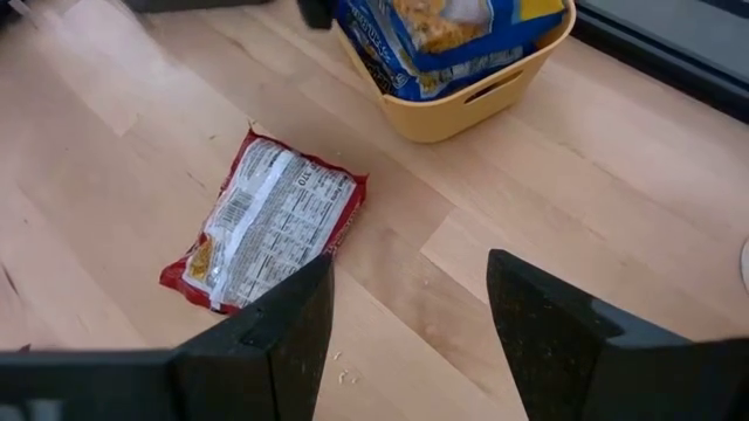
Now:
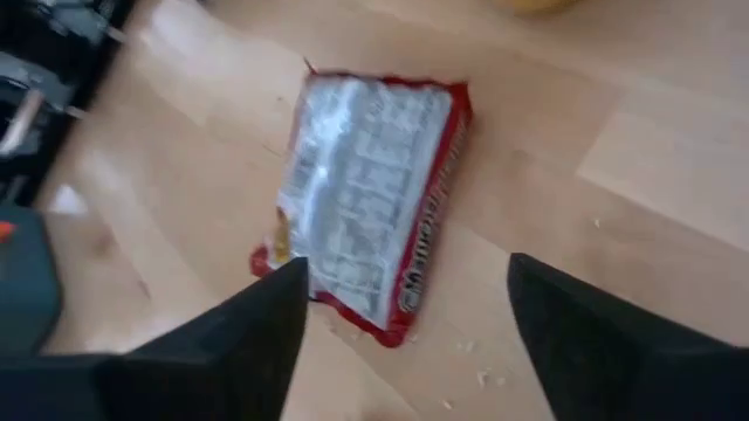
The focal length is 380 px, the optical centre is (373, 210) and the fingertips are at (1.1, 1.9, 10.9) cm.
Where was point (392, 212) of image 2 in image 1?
[301, 255]
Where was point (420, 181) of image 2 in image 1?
[325, 238]
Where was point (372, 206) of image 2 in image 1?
[287, 248]
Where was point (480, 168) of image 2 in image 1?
[362, 233]
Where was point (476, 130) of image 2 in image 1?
[365, 207]
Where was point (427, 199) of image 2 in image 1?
[326, 250]
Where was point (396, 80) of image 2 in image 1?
[318, 160]
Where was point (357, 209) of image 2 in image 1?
[275, 249]
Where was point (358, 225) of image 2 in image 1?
[274, 260]
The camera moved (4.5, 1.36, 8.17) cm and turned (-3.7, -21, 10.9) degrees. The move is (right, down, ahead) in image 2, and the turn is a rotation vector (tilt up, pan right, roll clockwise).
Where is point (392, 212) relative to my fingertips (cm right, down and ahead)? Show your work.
Same point in image 1: (301, 255)
Lens distortion: small
Corrected for the turn = (301, 255) rotated by (3.7, 21, -10.9) degrees = (449, 230)
Shift in x = 449 - 392 = 57 px
Pixels from centre = 449 - 373 = 76 px
Depth = (focal length * move right - pixels from centre * move ahead) / shift = (380 * 4.5 - 76 * 8.17) / 57 = (1710 - 620.92) / 57 = 1089.08 / 57 = 19.1 cm
Right of the camera = (x - centre x) * depth / focal length = (392 - 373) * 19.1 / 380 = 1.0 cm
Down from the camera = (y - centre y) * depth / focal length = (212 - 210) * 19.1 / 380 = 0.1 cm
From the fingertips = (right, down, depth) - fingertips = (1.0, 0.1, 19.1) - (1.1, 1.9, 10.9) = (-0.1, -1.8, 8.2) cm
Would the fingertips close on that exact spot? no
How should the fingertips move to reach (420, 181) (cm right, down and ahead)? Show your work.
Same point in image 1: (325, 238)
Lens distortion: small
Corrected for the turn = (325, 238) rotated by (3.7, 21, -10.9) degrees = (469, 209)
Shift in x = 469 - 420 = 49 px
Pixels from centre = 469 - 373 = 96 px
Depth = (focal length * move right - pixels from centre * move ahead) / shift = (380 * 4.5 - 96 * 8.17) / 49 = (1710 - 784.32) / 49 = 925.68 / 49 = 18.9 cm
Right of the camera = (x - centre x) * depth / focal length = (420 - 373) * 18.9 / 380 = 2.3 cm
Down from the camera = (y - centre y) * depth / focal length = (181 - 210) * 18.9 / 380 = -1.4 cm
From the fingertips = (right, down, depth) - fingertips = (2.3, -1.4, 18.9) - (1.1, 1.9, 10.9) = (1.2, -3.3, 8.0) cm
Would the fingertips close on that exact spot? no
